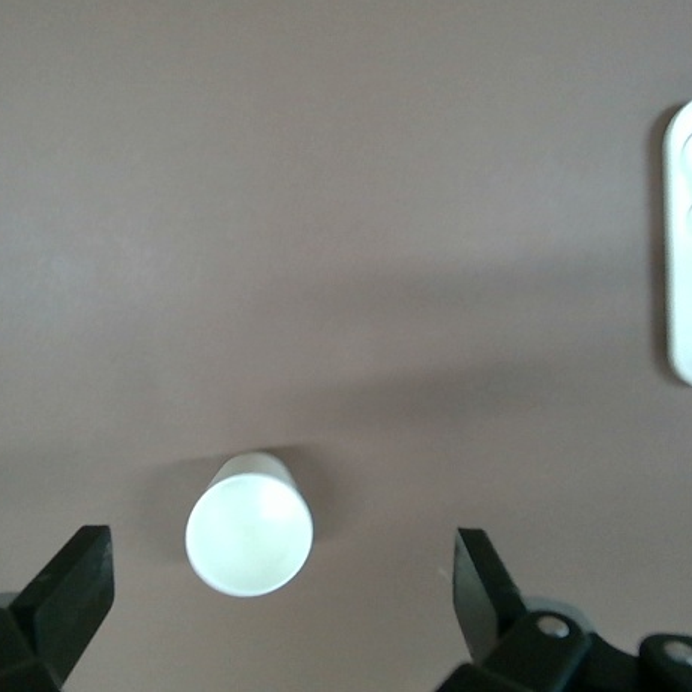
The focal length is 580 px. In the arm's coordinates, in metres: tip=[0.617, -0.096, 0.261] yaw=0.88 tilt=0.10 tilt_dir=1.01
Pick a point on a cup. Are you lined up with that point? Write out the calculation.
Cup: at (249, 533)
Going straight down, the gripper lands at: (270, 397)
Gap right in the picture ≈ -0.015 m
Gap up in the picture ≈ -0.068 m
Picture right, in the arm's axes = (cos(yaw), sin(yaw)) = (cos(0.88), sin(0.88)) = (0.637, 0.771)
Picture up, in the arm's axes = (-sin(yaw), cos(yaw)) = (-0.771, 0.637)
Move = gap right · picture right + gap up · picture up = -0.015 · (0.637, 0.771) + (-0.068) · (-0.771, 0.637) = (0.043, -0.055) m
Target = tip + move = (0.617, -0.096) + (0.043, -0.055) = (0.660, -0.151) m
Length of the move = √(0.043² + (-0.055)²) = 0.070 m
Lined up (within 0.02 m)? 0.070 ≥ 0.02, so no
